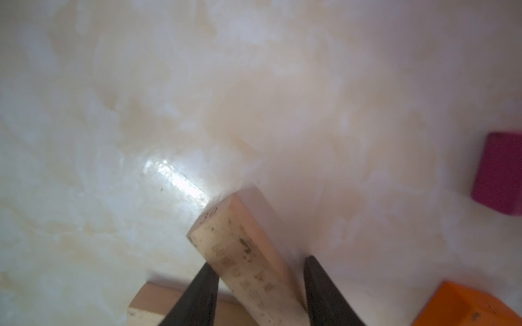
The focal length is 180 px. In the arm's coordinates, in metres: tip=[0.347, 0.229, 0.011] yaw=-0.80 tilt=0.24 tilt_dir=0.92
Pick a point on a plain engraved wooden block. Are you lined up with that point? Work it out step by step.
Plain engraved wooden block: pixel (227, 235)
Spot straight below the gripper: (259, 267)
Error right in the image ≈ -0.012 m
Error up in the image ≈ 0.027 m
Image right, in the arm's axes = (cos(yaw), sin(yaw)) = (cos(-0.80), sin(-0.80)) = (0.697, -0.717)
Image up, in the arm's axes = (-sin(yaw), cos(yaw)) = (0.717, 0.697)
Move = error right · image right + error up · image up = -0.012 · (0.697, -0.717) + 0.027 · (0.717, 0.697) = (0.011, 0.027) m
New position = tip + move = (0.347, 0.229) + (0.011, 0.027) = (0.358, 0.256) m
Distance to move = √(0.011² + 0.027²) = 0.029 m
Lined up (within 0.02 m)? 0.029 ≥ 0.02, so no
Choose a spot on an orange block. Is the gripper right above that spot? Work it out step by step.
Orange block: pixel (459, 306)
Spot straight below the gripper: (259, 267)
Error right in the image ≈ 0.093 m
Error up in the image ≈ -0.008 m
Image right, in the arm's axes = (cos(yaw), sin(yaw)) = (cos(-0.80), sin(-0.80)) = (0.697, -0.717)
Image up, in the arm's axes = (-sin(yaw), cos(yaw)) = (0.717, 0.697)
Move = error right · image right + error up · image up = 0.093 · (0.697, -0.717) + (-0.008) · (0.717, 0.697) = (0.059, -0.072) m
New position = tip + move = (0.347, 0.229) + (0.059, -0.072) = (0.406, 0.157) m
Distance to move = √(0.059² + (-0.072)²) = 0.093 m
Lined up (within 0.02 m)? 0.093 ≥ 0.02, so no
